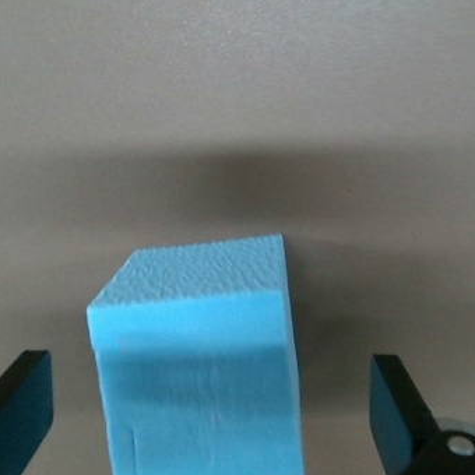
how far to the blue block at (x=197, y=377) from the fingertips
16 mm
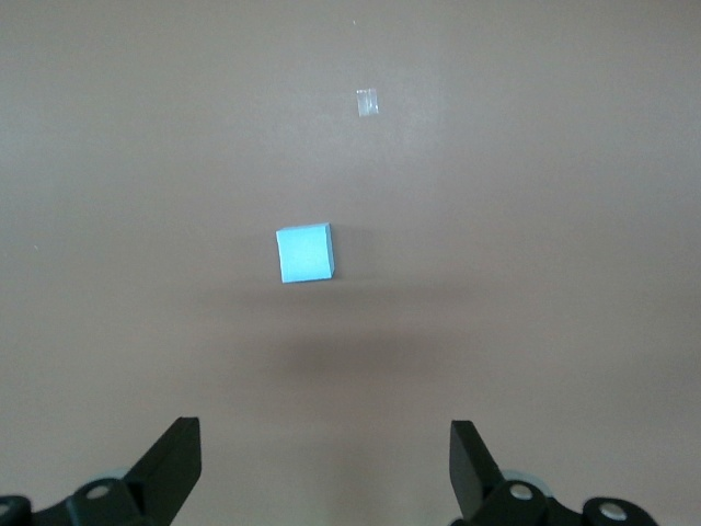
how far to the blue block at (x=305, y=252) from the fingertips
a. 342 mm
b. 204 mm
a
